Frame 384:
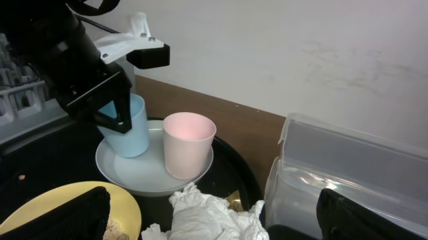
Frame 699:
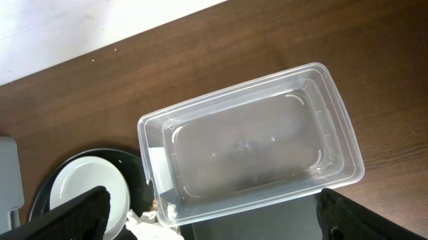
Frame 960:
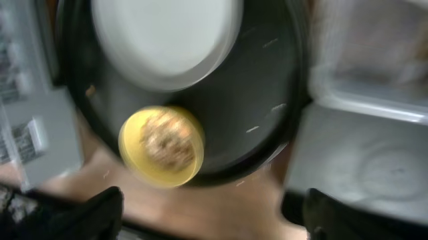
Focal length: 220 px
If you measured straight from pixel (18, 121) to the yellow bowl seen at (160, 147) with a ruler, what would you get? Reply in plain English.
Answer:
The distance is about 19.9 centimeters.
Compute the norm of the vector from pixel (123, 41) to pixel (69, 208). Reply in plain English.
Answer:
Just about 40.1 centimeters.
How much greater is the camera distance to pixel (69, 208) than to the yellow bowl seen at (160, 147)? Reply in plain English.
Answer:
I'd say 14.6 centimeters.
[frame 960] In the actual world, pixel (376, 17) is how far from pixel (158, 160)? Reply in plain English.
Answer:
Roughly 32.9 centimeters in a straight line.
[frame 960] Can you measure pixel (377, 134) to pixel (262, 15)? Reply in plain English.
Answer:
Roughly 20.0 centimeters.
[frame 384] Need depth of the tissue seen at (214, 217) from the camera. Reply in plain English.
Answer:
It's roughly 24.1 centimeters from the lens.
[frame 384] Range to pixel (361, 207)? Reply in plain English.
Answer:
The camera is 7.2 centimeters from pixel (361, 207).
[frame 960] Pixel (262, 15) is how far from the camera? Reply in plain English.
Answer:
Close to 25.1 centimeters.
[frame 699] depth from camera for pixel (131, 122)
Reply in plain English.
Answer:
Roughly 48.3 centimeters.
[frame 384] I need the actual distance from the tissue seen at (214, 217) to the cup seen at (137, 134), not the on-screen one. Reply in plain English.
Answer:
Just about 16.0 centimeters.
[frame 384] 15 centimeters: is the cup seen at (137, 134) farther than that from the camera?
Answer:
yes
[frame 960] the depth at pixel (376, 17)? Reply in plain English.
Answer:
Roughly 22.4 centimeters.
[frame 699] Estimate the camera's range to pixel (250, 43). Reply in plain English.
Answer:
Approximately 46.2 centimeters.
